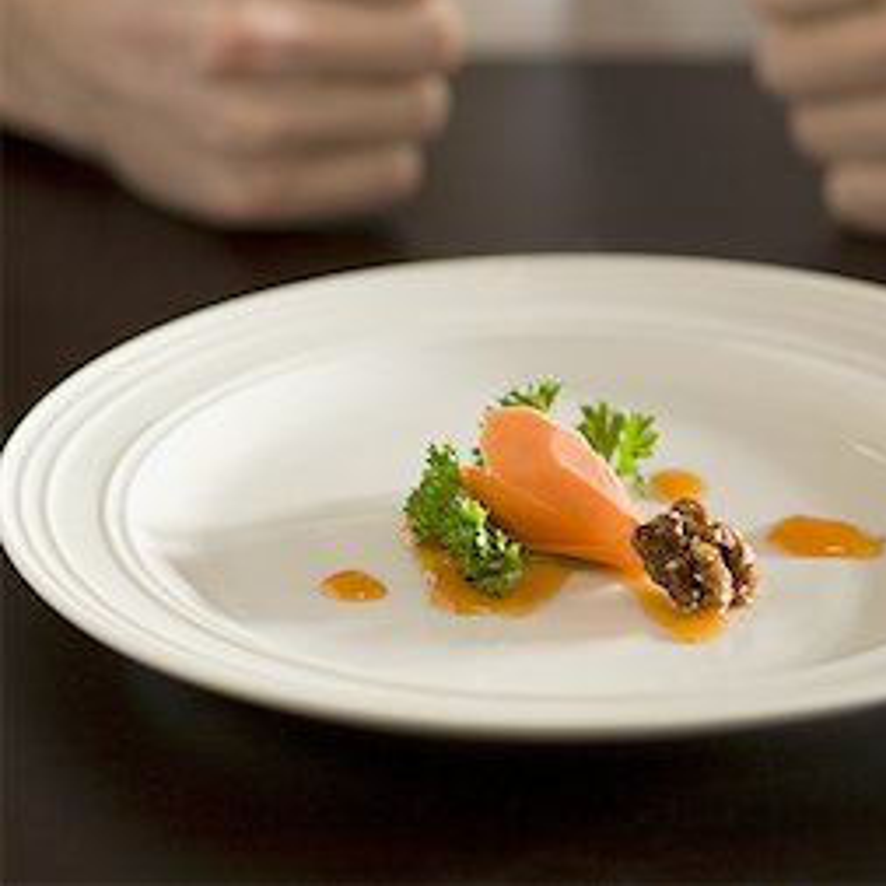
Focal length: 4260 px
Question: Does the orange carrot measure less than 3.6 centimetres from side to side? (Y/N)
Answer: Y

